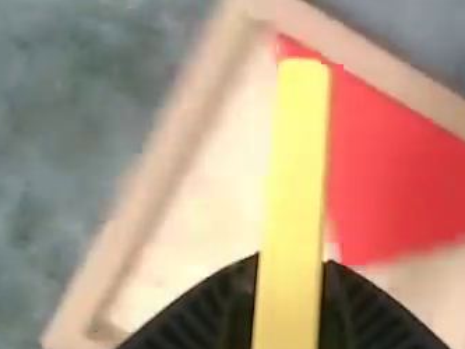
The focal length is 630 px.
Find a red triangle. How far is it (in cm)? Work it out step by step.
Pixel: (414, 176)
Edge pixels: (374, 263), (452, 134)
Size in pixels = √((452 - 374)² + (263 - 134)²) = 151 px
Real size ≈ 4.2 cm
Depth = focal length × real size / size in pixels = 630 × 4.2 / 151 = 17.5 cm
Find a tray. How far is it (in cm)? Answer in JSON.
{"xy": [138, 218], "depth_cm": 17.7}
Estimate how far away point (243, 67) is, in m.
0.17
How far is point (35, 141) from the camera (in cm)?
18.3
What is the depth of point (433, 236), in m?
0.18
